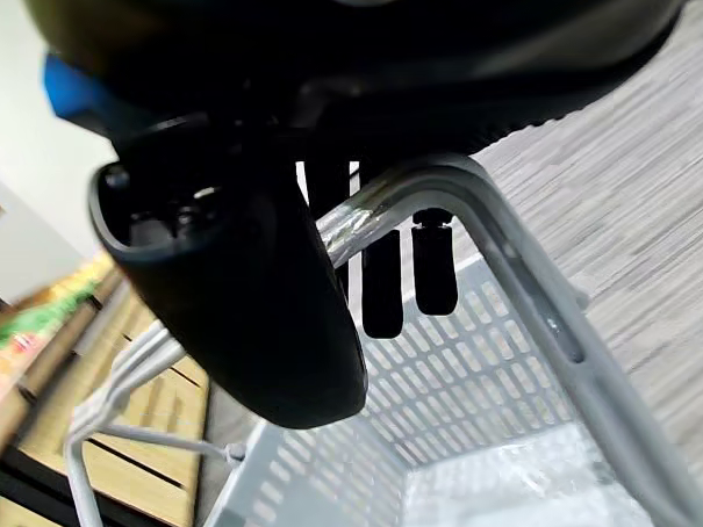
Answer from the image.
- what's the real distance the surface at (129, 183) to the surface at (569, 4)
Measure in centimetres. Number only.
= 6.7
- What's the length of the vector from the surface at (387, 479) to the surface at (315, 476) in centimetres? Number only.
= 12.8
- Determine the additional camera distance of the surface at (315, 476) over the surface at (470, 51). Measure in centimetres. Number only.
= 22.7
